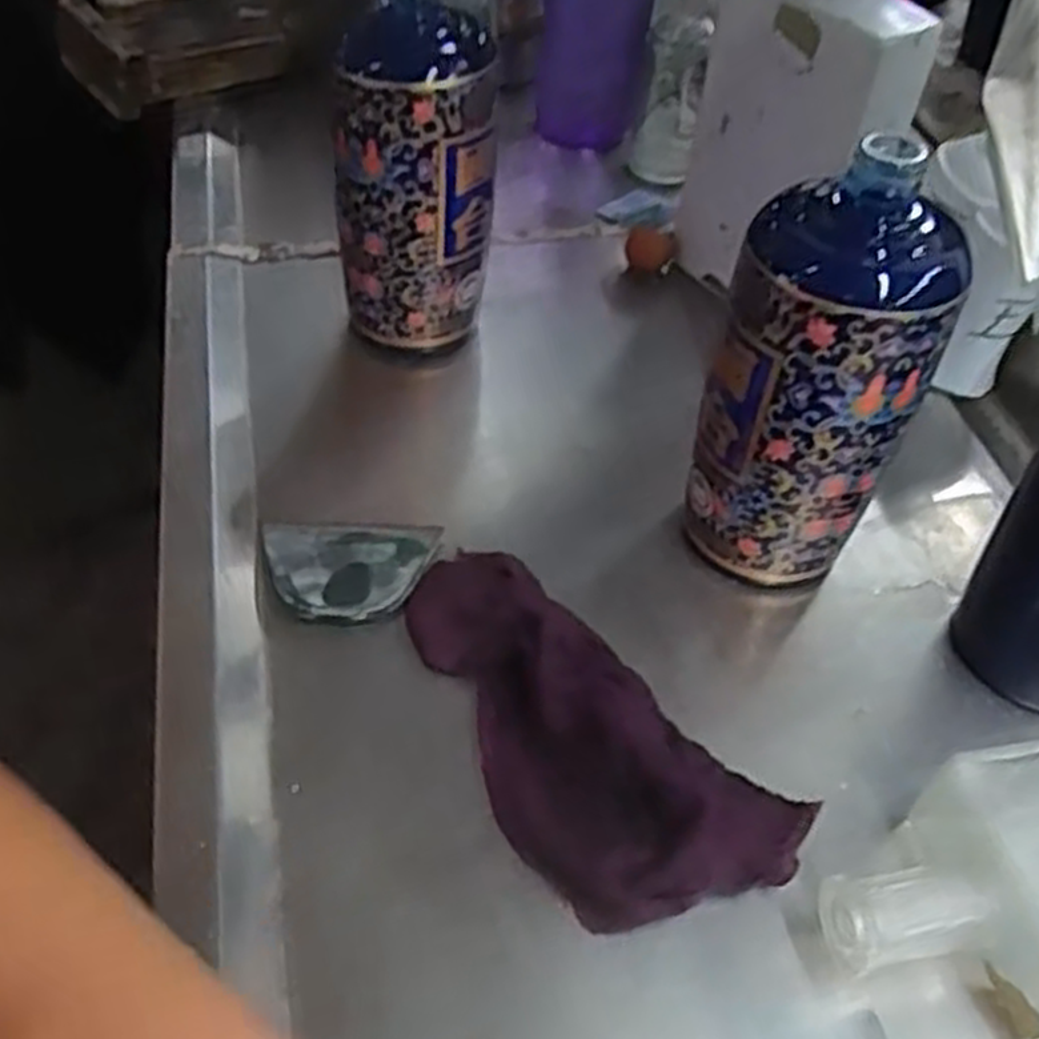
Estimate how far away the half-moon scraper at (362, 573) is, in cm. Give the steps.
Edge pixels: (260, 546), (442, 546)
Actual span ≈ 8.2 cm
Span in the image = 442 − 260 = 182 px
Focal length ≈ 1050 px
Depth = focal length × actual span / span in the image = 1050 × 8.2 / 182 = 47.3 cm
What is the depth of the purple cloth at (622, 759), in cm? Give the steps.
Edge pixels: (416, 584), (786, 884)
Actual span ≈ 18.7 cm
Span in the image = √((786 − 416)² + (884 − 584)²) = 476 px
Depth = focal length × actual span / span in the image = 1050 × 18.7 / 476 = 41.2 cm
